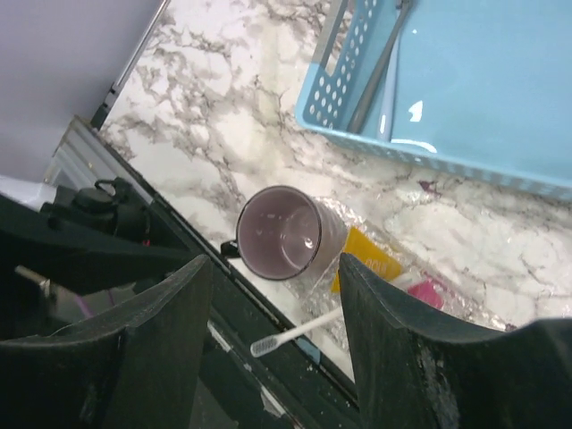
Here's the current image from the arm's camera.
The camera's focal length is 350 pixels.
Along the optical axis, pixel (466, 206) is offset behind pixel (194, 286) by 21.9 cm.
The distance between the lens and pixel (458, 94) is 35.2 cm.
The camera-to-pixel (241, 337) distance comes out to 43.0 cm.
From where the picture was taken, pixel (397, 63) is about 38.4 cm away.
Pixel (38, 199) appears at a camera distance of 38.0 cm.
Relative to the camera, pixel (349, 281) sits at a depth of 11.9 cm.
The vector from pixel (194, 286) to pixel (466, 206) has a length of 30.1 cm.
